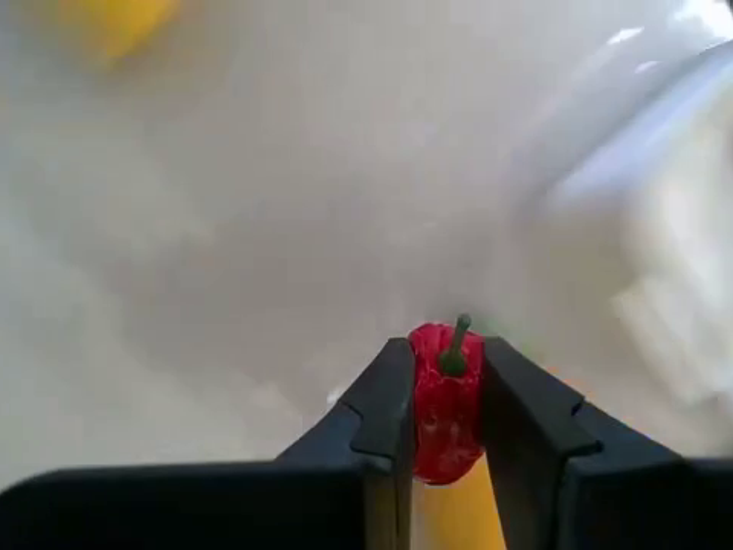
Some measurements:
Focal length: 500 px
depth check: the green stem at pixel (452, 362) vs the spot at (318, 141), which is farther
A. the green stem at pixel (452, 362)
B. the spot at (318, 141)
B.

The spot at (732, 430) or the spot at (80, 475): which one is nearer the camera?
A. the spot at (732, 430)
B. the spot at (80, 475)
B.

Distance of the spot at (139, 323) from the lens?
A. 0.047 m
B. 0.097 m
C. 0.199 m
C.

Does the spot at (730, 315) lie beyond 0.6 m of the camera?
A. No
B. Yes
A.

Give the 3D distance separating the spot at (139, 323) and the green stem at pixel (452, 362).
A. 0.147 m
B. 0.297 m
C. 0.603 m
A.

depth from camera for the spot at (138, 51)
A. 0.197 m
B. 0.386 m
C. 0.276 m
A.

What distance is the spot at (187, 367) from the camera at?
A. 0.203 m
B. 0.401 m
A.

